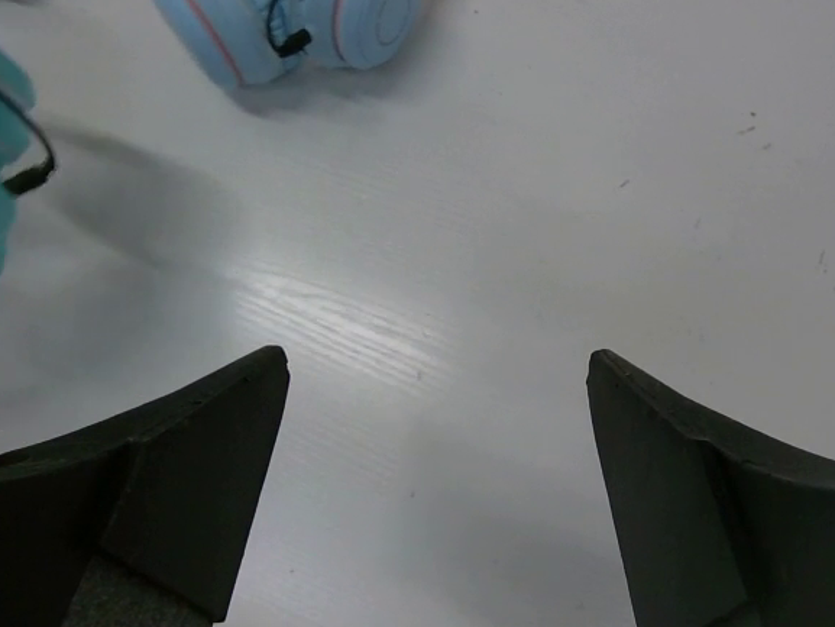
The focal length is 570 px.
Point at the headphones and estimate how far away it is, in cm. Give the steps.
Location: (343, 2)
Edge pixels: (164, 16), (416, 16)
Span in pixels = 416 - 164 = 252 px
Physical span ≈ 13.4 cm
Depth = focal length · physical span / span in pixels = 570 · 13.4 / 252 = 30.3 cm
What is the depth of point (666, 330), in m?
0.310
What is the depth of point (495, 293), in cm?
31.9
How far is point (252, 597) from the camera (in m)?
0.290
